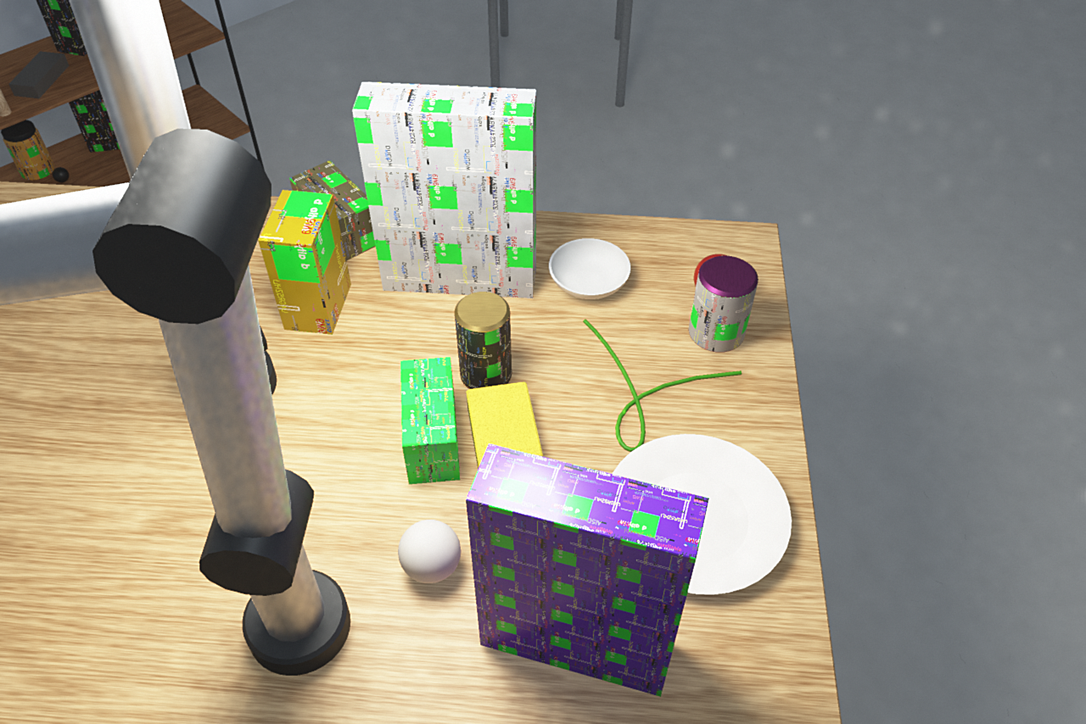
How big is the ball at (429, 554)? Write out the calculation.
Real size: about 6.4 cm
Endpoints: (429, 520), (429, 582)
Apparent size = 582 - 520 = 62 px
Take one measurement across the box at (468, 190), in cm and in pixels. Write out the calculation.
Real size: about 21.1 cm
Endpoints: (366, 190), (535, 190)
Apparent size = 535 - 366 = 169 px
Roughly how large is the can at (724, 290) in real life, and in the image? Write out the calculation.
Real size: about 12.3 cm
Endpoints: (710, 350), (733, 257)
Apparent size = sqrt((733 - 710)^2 + (350 - 257)^2) = 96 px
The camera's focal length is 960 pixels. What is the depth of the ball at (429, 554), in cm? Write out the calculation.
Distance = focal length * real size / apparent size = 960 * 6.4 / 62 = 99.1 cm
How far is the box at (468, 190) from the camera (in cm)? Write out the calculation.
Distance = focal length * real size / apparent size = 960 * 21.1 / 169 = 119.9 cm
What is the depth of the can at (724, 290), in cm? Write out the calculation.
Distance = focal length * real size / apparent size = 960 * 12.3 / 96 = 123.0 cm
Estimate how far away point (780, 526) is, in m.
1.061
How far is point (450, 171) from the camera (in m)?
1.156
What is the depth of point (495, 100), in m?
1.112
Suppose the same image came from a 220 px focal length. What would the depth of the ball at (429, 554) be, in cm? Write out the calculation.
Distance = focal length * real size / apparent size = 220 * 6.4 / 62 = 22.7 cm
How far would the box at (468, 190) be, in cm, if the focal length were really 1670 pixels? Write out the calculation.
Distance = focal length * real size / apparent size = 1670 * 21.1 / 169 = 208.5 cm
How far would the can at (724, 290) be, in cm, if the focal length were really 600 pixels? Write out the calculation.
Distance = focal length * real size / apparent size = 600 * 12.3 / 96 = 76.9 cm
